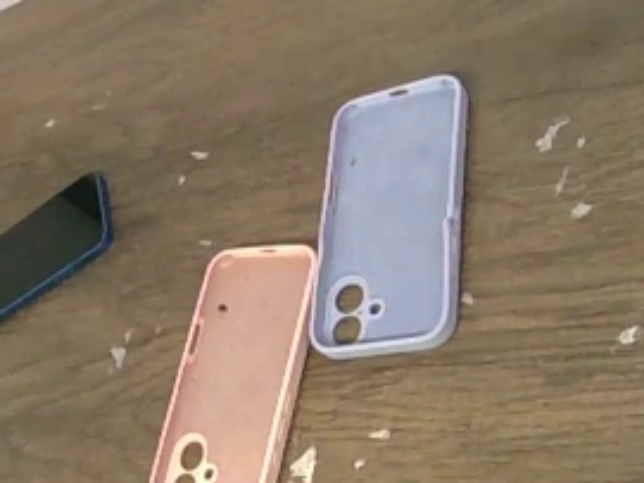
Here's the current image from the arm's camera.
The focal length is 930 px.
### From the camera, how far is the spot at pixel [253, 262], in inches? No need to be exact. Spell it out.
Twenty-one inches.

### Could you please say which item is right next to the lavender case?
The pink phone case is right next to the lavender case.

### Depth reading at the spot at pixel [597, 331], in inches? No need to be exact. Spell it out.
Sixteen inches.

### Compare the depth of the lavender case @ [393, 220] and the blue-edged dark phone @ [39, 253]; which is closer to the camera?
The lavender case.

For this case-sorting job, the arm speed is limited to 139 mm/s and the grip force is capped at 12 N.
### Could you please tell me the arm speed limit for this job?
139 mm/s

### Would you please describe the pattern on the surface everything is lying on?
The surface has a brown wood-grain pattern with streaks running across it.

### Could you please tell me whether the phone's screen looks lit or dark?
It looks dark.

